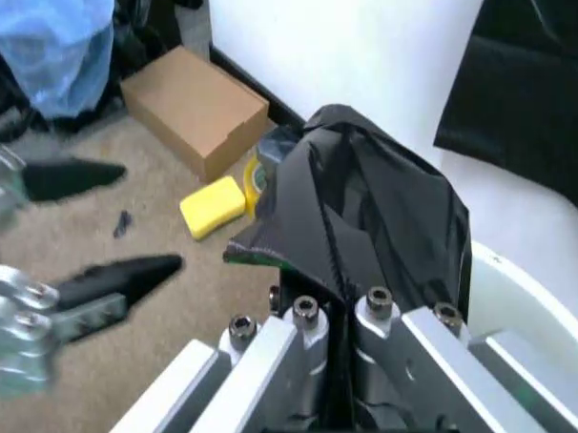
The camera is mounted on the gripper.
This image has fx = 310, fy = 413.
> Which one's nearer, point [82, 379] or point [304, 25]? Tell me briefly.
Point [82, 379], it seems.
